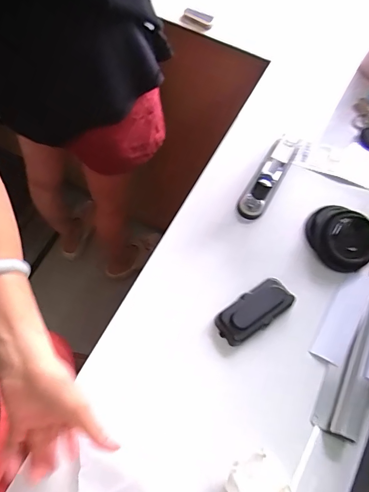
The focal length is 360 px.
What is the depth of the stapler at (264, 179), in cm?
54.6
